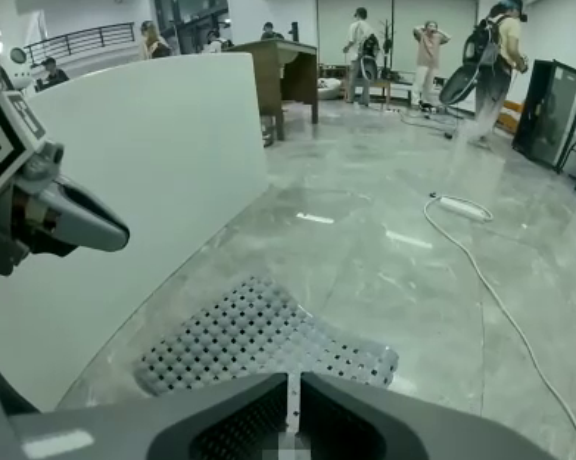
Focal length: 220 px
(1) dist the perforated bath mat @ (246, 335) to the marble floor @ (455, 288)? Answer in a sentence.
Solution: The perforated bath mat @ (246, 335) and the marble floor @ (455, 288) sit about 55.0 cm from each other.
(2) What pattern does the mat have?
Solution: The mat has a grid of small holes.
(3) depth from camera for the marble floor @ (455, 288)
Answer in a sentence.
Solution: The camera depth at the marble floor @ (455, 288) is 49.2 cm.
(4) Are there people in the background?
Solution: Yes, several people are in the background.
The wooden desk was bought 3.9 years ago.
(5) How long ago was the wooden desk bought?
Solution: The wooden desk was bought 3.9 years ago.
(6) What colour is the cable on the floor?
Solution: The cable on the floor is white.
